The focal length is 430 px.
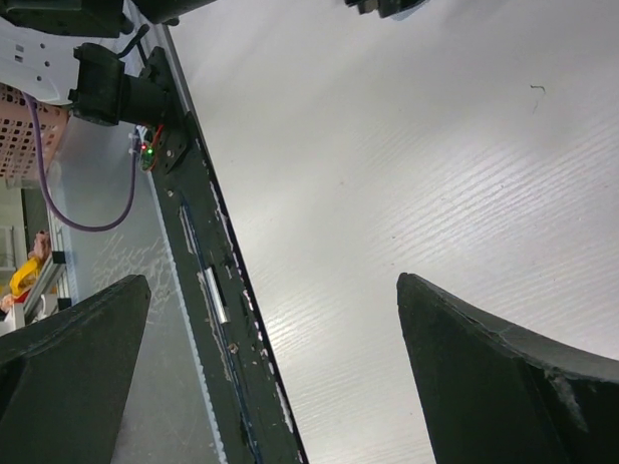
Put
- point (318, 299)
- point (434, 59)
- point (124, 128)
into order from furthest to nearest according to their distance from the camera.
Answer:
1. point (124, 128)
2. point (318, 299)
3. point (434, 59)

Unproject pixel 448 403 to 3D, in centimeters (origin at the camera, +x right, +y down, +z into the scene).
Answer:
(3.4, 4.2, 10.8)

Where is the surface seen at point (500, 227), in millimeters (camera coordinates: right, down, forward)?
(122, -3, 290)

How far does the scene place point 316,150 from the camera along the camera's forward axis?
0.40 meters

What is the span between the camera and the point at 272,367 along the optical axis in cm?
42.5

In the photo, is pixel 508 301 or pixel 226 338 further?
pixel 226 338

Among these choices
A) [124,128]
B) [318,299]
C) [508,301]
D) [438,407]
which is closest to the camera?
[438,407]

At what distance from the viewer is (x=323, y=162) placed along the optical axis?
397 millimetres

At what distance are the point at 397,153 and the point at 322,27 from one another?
6.13 inches

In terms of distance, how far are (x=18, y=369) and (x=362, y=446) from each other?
32.8 cm

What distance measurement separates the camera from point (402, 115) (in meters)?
0.34

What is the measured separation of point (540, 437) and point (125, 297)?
10.6cm

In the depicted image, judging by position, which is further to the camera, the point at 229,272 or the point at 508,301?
the point at 229,272

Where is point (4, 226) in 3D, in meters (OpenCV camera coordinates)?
(-3.253, -0.054, 4.349)

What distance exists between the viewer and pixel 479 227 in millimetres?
299

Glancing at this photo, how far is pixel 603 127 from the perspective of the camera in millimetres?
256

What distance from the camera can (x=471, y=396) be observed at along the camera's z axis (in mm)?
97

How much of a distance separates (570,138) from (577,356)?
0.737 feet

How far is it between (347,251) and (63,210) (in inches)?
29.82

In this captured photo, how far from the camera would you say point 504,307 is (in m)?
0.28

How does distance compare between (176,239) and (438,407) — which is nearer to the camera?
(438,407)

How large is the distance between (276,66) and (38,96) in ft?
0.89

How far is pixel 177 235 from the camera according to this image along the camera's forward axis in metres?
0.56
